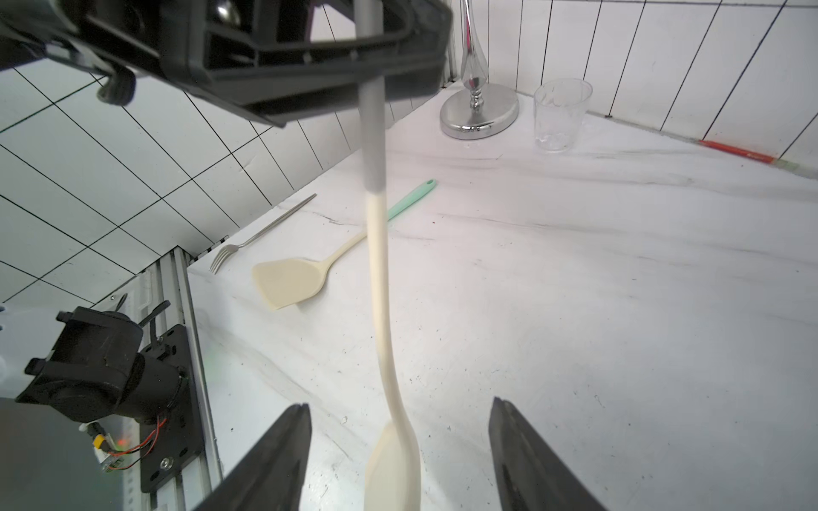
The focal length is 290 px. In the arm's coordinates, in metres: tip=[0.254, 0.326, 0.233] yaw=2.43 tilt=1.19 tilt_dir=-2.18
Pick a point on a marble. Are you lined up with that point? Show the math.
Marble: pixel (603, 277)
Spot straight below the gripper: (457, 484)
Error right in the picture ≈ 0.186 m
Error up in the picture ≈ 0.171 m
Picture right, in the arm's axes = (cos(yaw), sin(yaw)) = (cos(2.43), sin(2.43)) = (-0.757, 0.653)
Picture up, in the arm's axes = (-sin(yaw), cos(yaw)) = (-0.653, -0.757)
Move = error right × picture right + error up × picture up = 0.186 × (-0.757, 0.653) + 0.171 × (-0.653, -0.757) = (-0.252, -0.008) m
New position = tip + move = (0.254, 0.326) + (-0.252, -0.008) = (0.002, 0.318) m
Distance to move = √((-0.252)² + (-0.008)²) = 0.252 m
Lined up (within 0.02 m)? 0.252 ≥ 0.02, so no
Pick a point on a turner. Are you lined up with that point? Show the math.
Turner: pixel (288, 279)
Spot straight below the gripper: (457, 484)
Error right in the picture ≈ -0.209 m
Error up in the picture ≈ 0.219 m
Picture right, in the arm's axes = (cos(yaw), sin(yaw)) = (cos(2.43), sin(2.43)) = (-0.757, 0.653)
Picture up, in the arm's axes = (-sin(yaw), cos(yaw)) = (-0.653, -0.757)
Move = error right × picture right + error up × picture up = -0.209 × (-0.757, 0.653) + 0.219 × (-0.653, -0.757) = (0.015, -0.302) m
New position = tip + move = (0.254, 0.326) + (0.015, -0.302) = (0.269, 0.024) m
Distance to move = √(0.015² + (-0.302)²) = 0.302 m
Lined up (within 0.02 m)? 0.302 ≥ 0.02, so no
